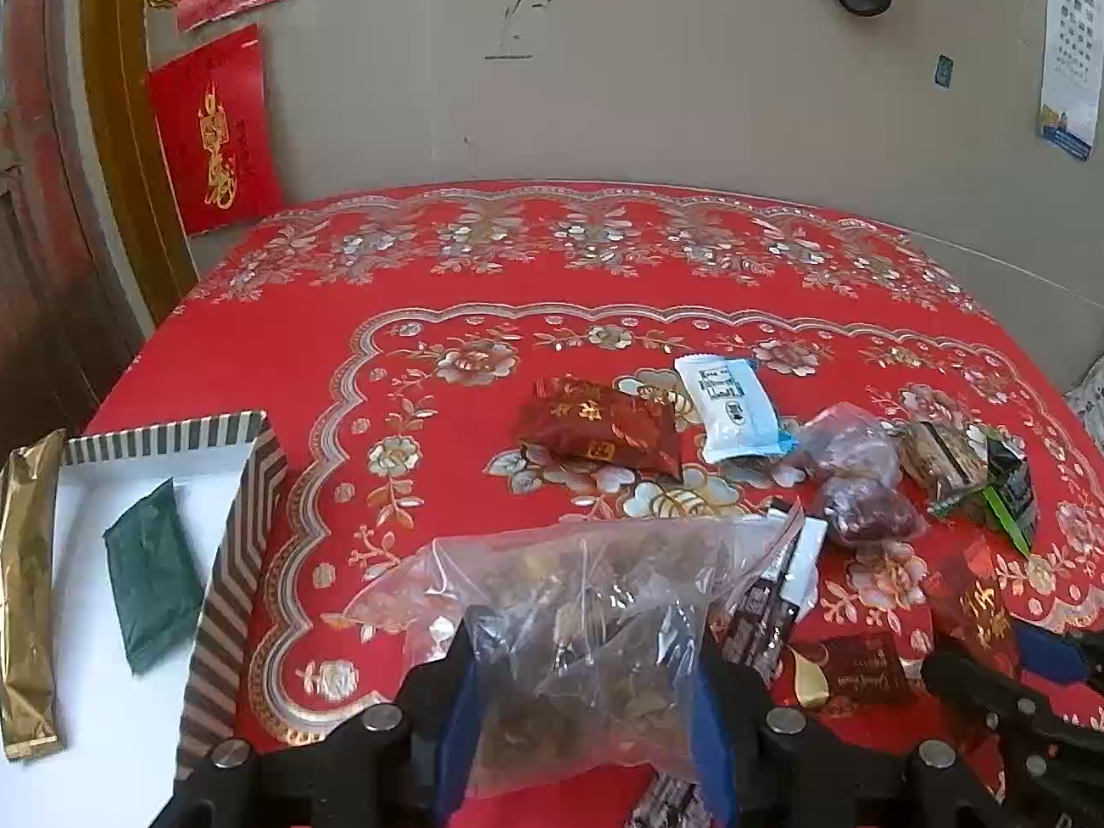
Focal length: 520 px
The dark red packet at 579,418 is how far from the camera (millimetres)?

About 233 mm from the camera.

